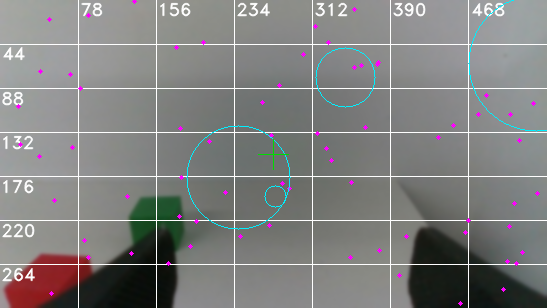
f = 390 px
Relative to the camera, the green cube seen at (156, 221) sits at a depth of 45.2cm.
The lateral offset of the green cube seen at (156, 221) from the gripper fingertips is 14.2cm left.
